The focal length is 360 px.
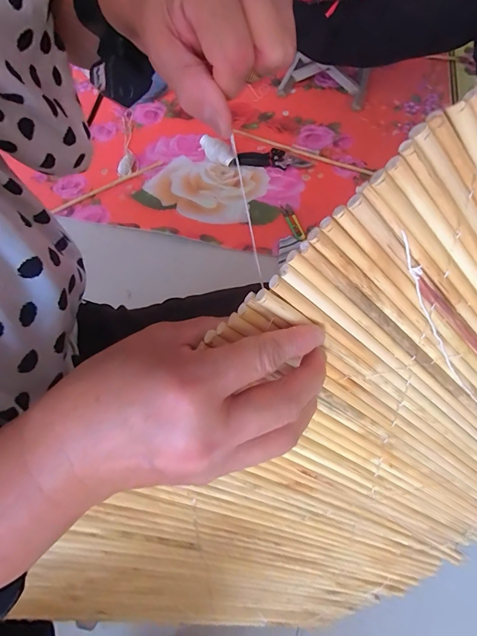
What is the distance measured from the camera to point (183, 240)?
82.9 centimetres

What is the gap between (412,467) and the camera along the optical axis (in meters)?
0.315

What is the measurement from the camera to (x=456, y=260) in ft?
0.629

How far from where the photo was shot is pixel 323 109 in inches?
40.32

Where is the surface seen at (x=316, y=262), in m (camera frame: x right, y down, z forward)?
(0.040, -0.029, 0.178)

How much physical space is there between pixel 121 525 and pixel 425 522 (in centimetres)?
30.4

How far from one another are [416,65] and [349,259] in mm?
1381

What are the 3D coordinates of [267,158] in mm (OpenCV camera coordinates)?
(78, -432, 913)

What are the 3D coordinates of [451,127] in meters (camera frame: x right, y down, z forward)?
(0.095, -0.085, 0.144)

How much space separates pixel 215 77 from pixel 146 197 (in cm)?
79.5

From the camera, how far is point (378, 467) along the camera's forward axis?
0.999ft

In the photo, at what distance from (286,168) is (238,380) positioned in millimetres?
867

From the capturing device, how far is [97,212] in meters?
0.902

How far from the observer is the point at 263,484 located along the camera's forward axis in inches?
11.19

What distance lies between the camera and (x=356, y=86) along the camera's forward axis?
39.83 inches

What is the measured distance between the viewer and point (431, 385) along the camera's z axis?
0.253 metres

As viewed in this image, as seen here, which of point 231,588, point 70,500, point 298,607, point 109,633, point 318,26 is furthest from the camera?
point 318,26

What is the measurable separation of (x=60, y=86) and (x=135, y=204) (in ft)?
1.951

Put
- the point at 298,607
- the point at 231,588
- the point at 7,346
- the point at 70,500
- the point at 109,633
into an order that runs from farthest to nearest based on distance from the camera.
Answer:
the point at 109,633 > the point at 298,607 > the point at 231,588 > the point at 7,346 > the point at 70,500

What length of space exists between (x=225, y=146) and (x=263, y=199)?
18.2 centimetres

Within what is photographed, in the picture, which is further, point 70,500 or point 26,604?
point 26,604

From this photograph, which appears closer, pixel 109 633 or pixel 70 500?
pixel 70 500

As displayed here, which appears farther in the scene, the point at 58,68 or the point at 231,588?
the point at 231,588
